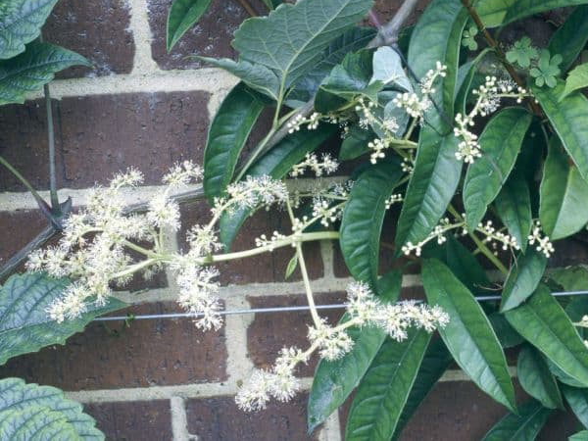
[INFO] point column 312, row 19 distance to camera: 70.0 centimetres
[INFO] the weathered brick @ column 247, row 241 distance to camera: 80.9 centimetres
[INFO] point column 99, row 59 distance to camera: 79.8 centimetres
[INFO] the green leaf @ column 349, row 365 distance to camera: 74.0 centimetres
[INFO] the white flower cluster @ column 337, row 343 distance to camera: 70.9 centimetres
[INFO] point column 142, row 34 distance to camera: 79.6 centimetres
